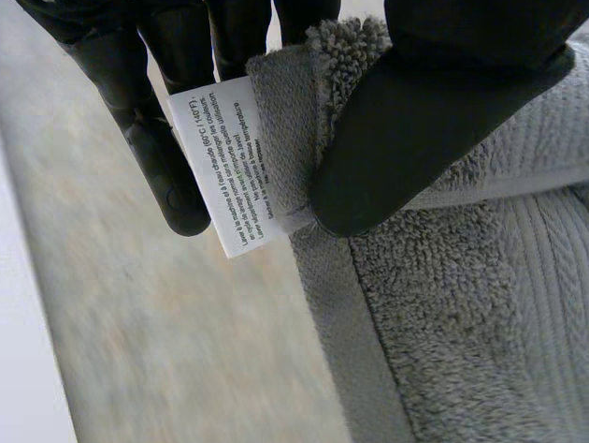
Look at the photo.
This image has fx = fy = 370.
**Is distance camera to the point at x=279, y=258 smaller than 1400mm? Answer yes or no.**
yes

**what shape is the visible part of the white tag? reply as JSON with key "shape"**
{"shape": "rectangle"}

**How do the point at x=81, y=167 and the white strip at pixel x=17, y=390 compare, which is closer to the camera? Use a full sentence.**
Comparing how far the point at x=81, y=167 and the white strip at pixel x=17, y=390 are from the camera, the nearer is the white strip at pixel x=17, y=390.

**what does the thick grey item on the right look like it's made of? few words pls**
looped terry fabric

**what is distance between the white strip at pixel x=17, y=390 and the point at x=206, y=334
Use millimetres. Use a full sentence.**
A string stretched from the white strip at pixel x=17, y=390 to the point at x=206, y=334 would measure 226mm.

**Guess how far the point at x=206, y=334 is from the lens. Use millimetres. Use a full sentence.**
The picture puts the point at x=206, y=334 at a depth of 536mm.

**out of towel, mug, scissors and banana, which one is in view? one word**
towel

